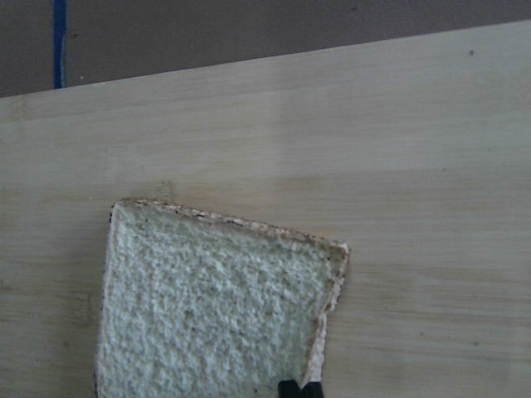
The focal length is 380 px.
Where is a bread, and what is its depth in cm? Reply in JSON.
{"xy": [218, 300], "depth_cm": 15.6}
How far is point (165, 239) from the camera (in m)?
0.16
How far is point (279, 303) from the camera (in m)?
0.15
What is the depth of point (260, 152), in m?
0.18
